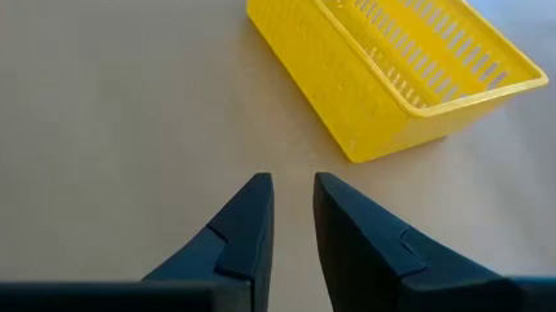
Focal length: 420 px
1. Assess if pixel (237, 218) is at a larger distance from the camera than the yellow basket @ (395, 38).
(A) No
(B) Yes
A
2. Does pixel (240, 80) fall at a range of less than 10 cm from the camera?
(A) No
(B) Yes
A
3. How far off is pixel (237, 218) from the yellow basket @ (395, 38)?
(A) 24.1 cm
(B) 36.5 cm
A
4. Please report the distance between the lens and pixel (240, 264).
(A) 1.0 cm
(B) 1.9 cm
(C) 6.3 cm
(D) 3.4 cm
C
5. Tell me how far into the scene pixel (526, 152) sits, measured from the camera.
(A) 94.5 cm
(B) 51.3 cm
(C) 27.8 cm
C
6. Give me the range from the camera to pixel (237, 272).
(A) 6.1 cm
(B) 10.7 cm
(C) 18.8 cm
A
